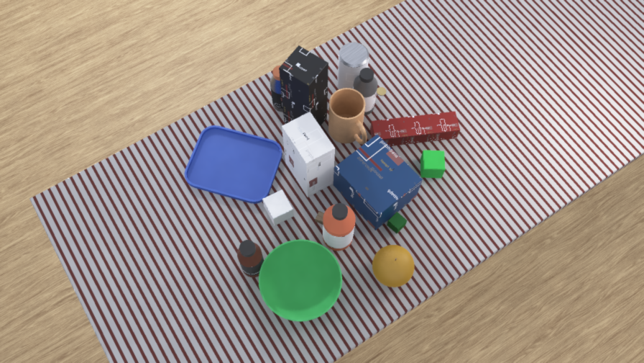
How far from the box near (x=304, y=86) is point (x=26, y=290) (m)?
About 1.5 m
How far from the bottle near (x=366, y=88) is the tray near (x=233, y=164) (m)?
About 0.3 m
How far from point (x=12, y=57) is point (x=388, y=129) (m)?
About 1.9 m
